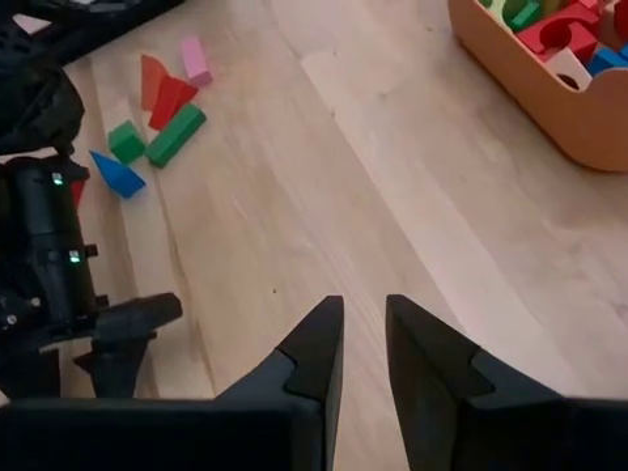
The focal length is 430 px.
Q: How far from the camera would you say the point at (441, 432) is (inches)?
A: about 2.6 in
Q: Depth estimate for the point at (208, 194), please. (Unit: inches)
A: about 16.5 in
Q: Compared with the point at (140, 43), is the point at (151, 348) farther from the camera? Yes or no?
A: no
